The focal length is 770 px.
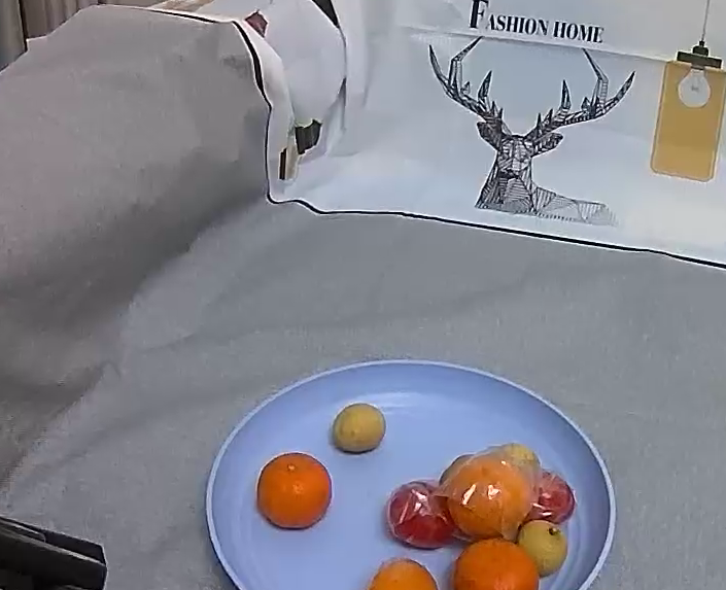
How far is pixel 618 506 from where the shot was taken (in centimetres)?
37.0

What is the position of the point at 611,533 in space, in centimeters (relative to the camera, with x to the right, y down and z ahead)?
(11.1, 10.8, 32.5)

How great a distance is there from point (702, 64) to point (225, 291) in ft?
1.511

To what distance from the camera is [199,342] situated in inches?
19.96

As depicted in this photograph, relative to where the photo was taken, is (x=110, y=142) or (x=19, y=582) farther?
(x=110, y=142)

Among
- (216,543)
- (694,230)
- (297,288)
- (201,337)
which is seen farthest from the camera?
(694,230)

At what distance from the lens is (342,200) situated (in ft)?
2.277

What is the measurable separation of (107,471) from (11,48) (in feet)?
2.427

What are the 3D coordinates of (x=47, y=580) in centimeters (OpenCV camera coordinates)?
(-4.6, 3.7, 9.7)

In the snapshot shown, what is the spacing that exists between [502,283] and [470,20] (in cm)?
29.5

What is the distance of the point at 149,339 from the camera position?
0.509m

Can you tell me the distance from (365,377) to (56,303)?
18.8 centimetres

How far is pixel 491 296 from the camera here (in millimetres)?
547

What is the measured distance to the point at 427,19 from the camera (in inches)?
28.03

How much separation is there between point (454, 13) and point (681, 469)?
493 mm

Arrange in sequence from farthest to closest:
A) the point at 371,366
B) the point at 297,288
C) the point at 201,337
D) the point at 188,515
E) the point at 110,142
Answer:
the point at 297,288
the point at 201,337
the point at 110,142
the point at 371,366
the point at 188,515

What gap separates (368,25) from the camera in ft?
2.374

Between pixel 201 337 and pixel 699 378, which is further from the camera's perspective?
pixel 201 337

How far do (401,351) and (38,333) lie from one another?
22.5 cm

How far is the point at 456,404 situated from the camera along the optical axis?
0.430m

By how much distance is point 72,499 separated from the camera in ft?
1.266

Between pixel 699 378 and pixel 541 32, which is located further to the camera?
pixel 541 32

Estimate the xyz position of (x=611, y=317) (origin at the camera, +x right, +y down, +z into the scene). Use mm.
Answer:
(172, 14, 520)
